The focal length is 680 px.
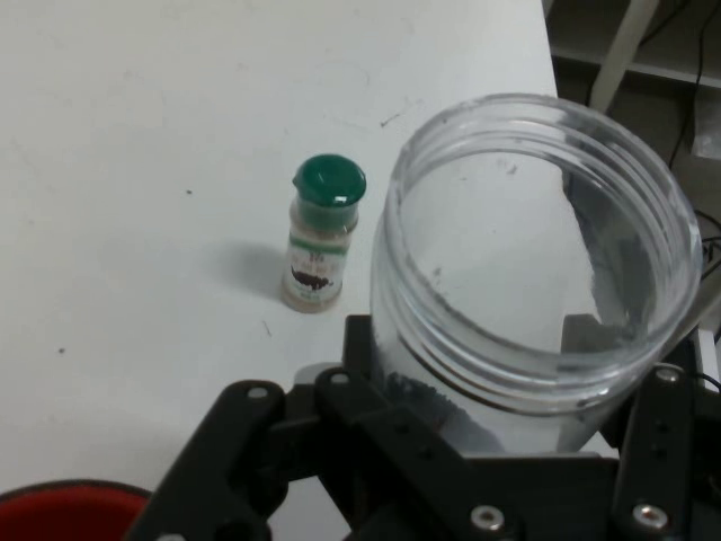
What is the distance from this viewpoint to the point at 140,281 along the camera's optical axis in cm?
41.9

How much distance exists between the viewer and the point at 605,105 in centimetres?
121.2

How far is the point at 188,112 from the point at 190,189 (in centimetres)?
8.0

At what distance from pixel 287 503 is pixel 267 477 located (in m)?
0.230

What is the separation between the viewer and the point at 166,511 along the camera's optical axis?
10.2 centimetres

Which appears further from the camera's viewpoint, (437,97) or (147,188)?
(437,97)

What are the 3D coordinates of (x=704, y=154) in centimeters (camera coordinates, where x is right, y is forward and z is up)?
(70.0, 140.2, 23.4)

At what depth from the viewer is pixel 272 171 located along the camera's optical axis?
1.604ft

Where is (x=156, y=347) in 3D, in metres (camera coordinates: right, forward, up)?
(-0.118, 0.393, -0.045)

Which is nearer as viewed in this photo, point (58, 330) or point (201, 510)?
point (201, 510)

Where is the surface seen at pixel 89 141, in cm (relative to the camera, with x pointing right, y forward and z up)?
(-19.1, 48.2, 9.0)

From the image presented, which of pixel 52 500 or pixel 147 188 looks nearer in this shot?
pixel 52 500

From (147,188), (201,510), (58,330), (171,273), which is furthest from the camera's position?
(147,188)

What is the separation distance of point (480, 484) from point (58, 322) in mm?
350

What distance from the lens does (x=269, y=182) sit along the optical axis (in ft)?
1.583

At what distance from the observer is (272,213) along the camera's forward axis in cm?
46.6

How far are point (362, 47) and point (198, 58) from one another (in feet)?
0.455

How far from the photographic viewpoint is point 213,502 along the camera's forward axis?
0.343ft

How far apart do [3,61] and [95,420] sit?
31.3 centimetres

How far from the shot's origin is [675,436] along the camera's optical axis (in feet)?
0.391

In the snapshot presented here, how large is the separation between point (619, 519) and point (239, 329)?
1.078 ft

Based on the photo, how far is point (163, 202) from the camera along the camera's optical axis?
0.459m

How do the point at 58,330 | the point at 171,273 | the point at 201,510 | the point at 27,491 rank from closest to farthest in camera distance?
the point at 201,510
the point at 27,491
the point at 58,330
the point at 171,273
